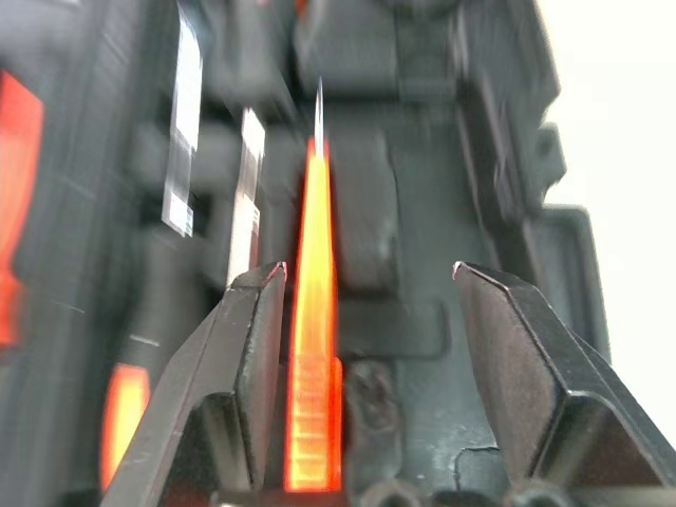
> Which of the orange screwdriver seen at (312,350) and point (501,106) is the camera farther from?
point (501,106)
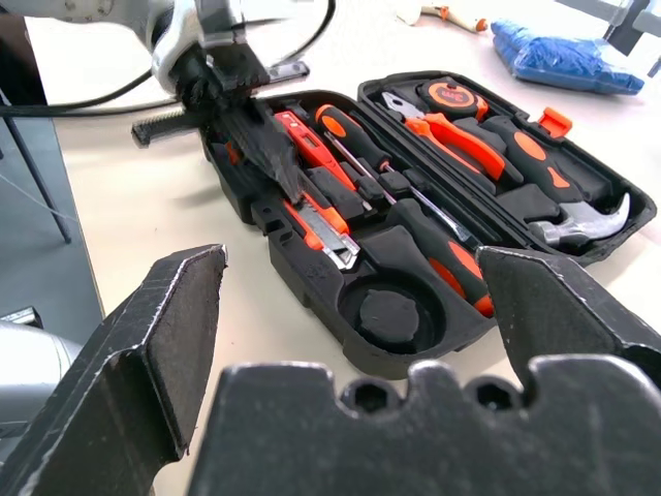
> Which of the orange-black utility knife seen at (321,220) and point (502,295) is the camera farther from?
the orange-black utility knife seen at (321,220)
